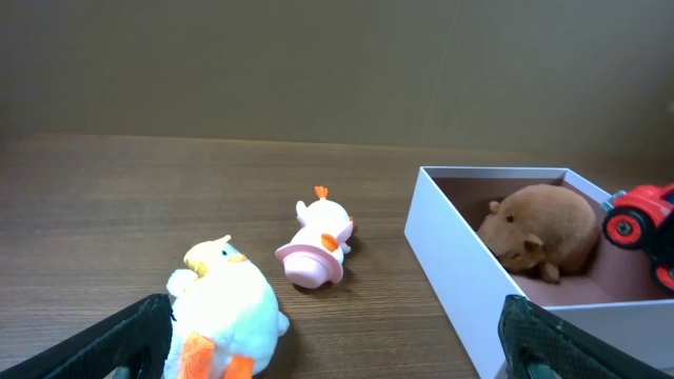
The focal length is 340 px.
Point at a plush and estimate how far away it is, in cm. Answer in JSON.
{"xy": [539, 230], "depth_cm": 32.6}
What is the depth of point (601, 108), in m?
0.658
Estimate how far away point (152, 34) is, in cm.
51.0
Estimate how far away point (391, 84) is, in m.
0.590
